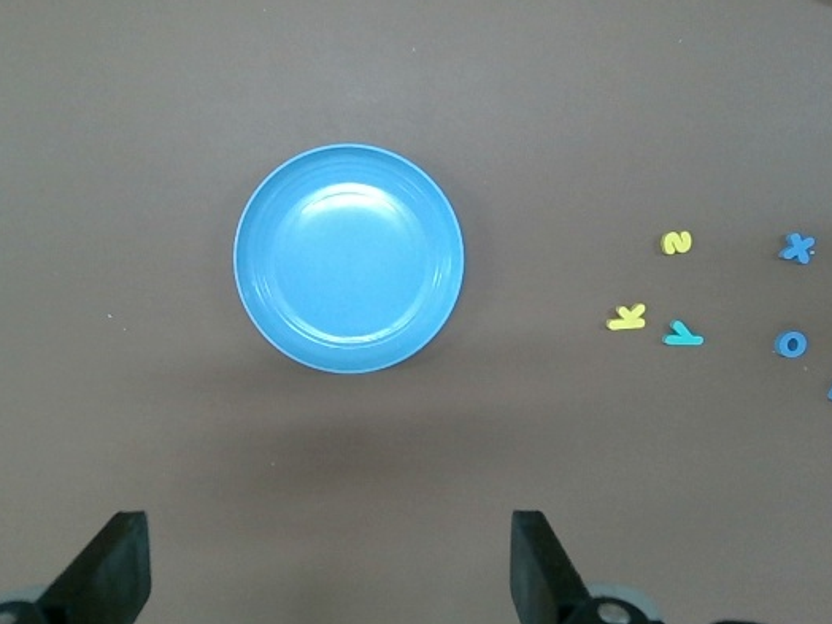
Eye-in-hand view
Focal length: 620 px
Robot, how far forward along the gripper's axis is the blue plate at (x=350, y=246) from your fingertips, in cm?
around 38.6 cm

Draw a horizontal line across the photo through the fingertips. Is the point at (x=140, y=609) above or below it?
below

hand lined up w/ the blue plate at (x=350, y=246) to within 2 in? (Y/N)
N

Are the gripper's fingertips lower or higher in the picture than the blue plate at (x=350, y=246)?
lower

